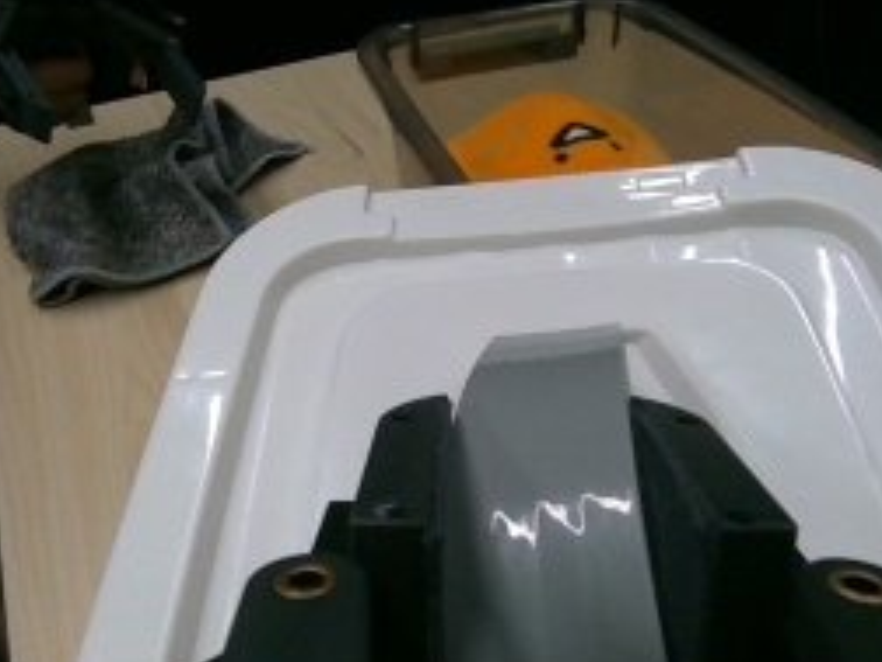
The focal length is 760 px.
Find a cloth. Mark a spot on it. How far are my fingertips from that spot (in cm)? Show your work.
Where the fingertips would meet: at (521, 447), depth ≈ 11.2 cm
Cloth: at (124, 215), depth ≈ 46.4 cm
Ahead = object depth - fingertip depth = 46.4 - 11.2 = 35.2 cm
Right of the fingertips ≈ -21.5 cm
Down from the fingertips ≈ -12.1 cm
Straight-line distance = √(ahead² + right² + down²) = √(35.2² + (-21.5)² + (-12.1)²) = 43.0 cm
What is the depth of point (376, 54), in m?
0.363
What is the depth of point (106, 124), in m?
0.612
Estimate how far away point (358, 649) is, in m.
0.060
